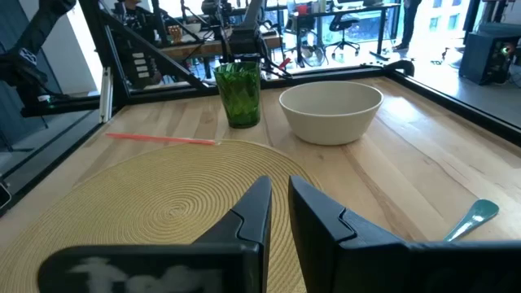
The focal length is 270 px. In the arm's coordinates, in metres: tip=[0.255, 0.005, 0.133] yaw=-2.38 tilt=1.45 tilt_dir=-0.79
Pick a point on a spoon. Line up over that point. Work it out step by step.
Spoon: at (483, 210)
Going straight down, the gripper lands: below the picture
Offset right in the picture ≈ 0.209 m
Offset up in the picture ≈ 0.128 m
Picture right, in the arm's axes = (cos(yaw), sin(yaw)) = (cos(-2.38), sin(-2.38)) = (-0.724, -0.690)
Picture up, in the arm's axes = (-sin(yaw), cos(yaw)) = (0.690, -0.724)
Move = offset right * picture right + offset up * picture up = 0.209 * (-0.724, -0.690) + 0.128 * (0.690, -0.724) = (-0.063, -0.237) m
Target = tip + move = (0.255, 0.005) + (-0.063, -0.237) = (0.192, -0.232) m
Length of the move = sqrt((-0.063)^2 + (-0.237)^2) = 0.245 m
Lined up to begin with (within 0.02 m)? 0.245 >= 0.02, so no
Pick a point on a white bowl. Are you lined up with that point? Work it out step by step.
White bowl: at (330, 108)
Going straight down, the gripper lands: below the picture
Offset right in the picture ≈ 0.109 m
Offset up in the picture ≈ 0.400 m
Picture right, in the arm's axes = (cos(yaw), sin(yaw)) = (cos(-2.38), sin(-2.38)) = (-0.724, -0.690)
Picture up, in the arm's axes = (-sin(yaw), cos(yaw)) = (0.690, -0.724)
Move = offset right * picture right + offset up * picture up = 0.109 * (-0.724, -0.690) + 0.400 * (0.690, -0.724) = (0.197, -0.365) m
Target = tip + move = (0.255, 0.005) + (0.197, -0.365) = (0.452, -0.360) m
Length of the move = sqrt(0.197^2 + (-0.365)^2) = 0.415 m
Lined up (within 0.02 m)? 0.415 >= 0.02, so no
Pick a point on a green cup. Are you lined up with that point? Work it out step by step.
Green cup: at (238, 76)
Going straight down, the gripper lands: below the picture
Offset right in the picture ≈ -0.053 m
Offset up in the picture ≈ 0.373 m
Picture right, in the arm's axes = (cos(yaw), sin(yaw)) = (cos(-2.38), sin(-2.38)) = (-0.724, -0.690)
Picture up, in the arm's axes = (-sin(yaw), cos(yaw)) = (0.690, -0.724)
Move = offset right * picture right + offset up * picture up = -0.053 * (-0.724, -0.690) + 0.373 * (0.690, -0.724) = (0.296, -0.233) m
Target = tip + move = (0.255, 0.005) + (0.296, -0.233) = (0.551, -0.228) m
Length of the move = sqrt(0.296^2 + (-0.233)^2) = 0.377 m
Lined up (within 0.02 m)? 0.377 >= 0.02, so no
